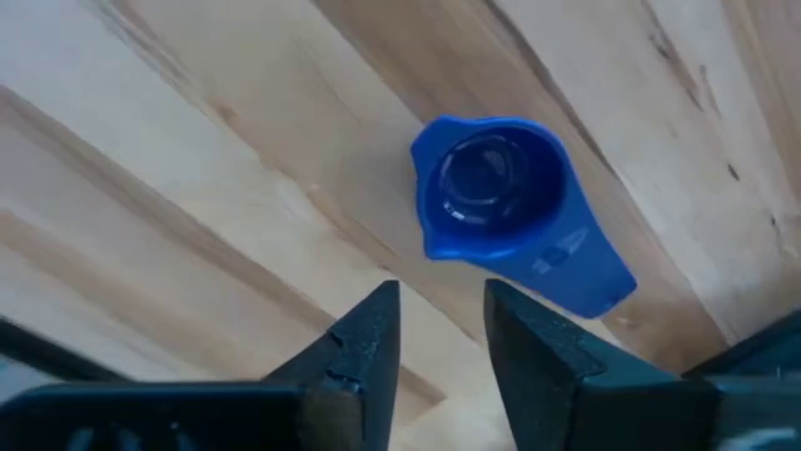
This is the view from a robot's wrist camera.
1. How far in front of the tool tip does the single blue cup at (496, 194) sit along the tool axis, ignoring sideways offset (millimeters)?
59
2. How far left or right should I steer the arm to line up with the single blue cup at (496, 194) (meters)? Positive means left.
-0.024
